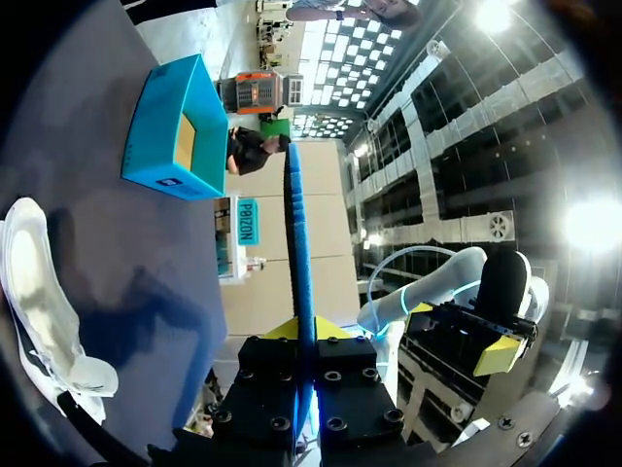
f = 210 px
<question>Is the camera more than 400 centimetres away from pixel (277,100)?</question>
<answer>No.</answer>
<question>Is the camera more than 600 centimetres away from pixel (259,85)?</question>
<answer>No.</answer>
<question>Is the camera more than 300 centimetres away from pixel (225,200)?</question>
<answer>No.</answer>
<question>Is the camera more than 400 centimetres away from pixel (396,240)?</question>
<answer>Yes.</answer>
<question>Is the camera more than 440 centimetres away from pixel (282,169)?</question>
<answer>No.</answer>
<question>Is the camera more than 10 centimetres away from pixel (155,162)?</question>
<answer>Yes.</answer>
